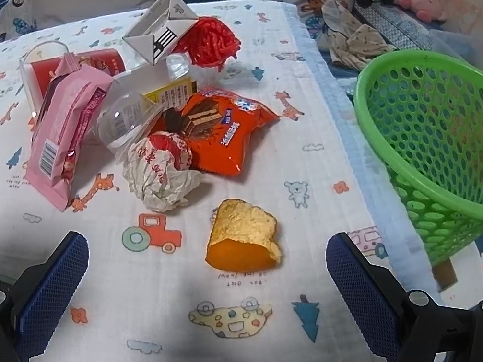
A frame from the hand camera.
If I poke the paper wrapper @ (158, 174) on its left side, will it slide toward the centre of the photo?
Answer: yes
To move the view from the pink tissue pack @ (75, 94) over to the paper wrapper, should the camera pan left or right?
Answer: right
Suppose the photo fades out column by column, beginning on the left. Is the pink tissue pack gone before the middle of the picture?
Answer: yes
